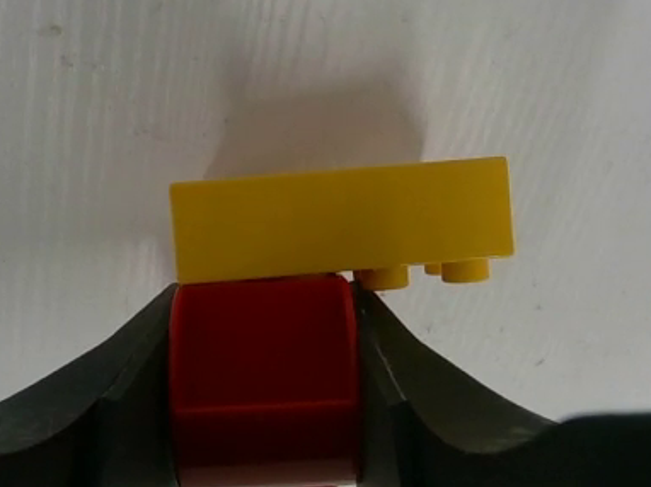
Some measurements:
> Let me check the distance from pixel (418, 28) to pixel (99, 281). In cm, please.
9.8 centimeters
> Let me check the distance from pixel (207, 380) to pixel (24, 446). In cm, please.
5.1 centimeters
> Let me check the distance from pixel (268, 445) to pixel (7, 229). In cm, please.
8.4 centimeters
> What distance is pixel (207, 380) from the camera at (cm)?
11.3 centimeters
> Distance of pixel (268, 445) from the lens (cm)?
11.2 centimeters
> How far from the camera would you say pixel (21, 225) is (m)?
0.152 meters
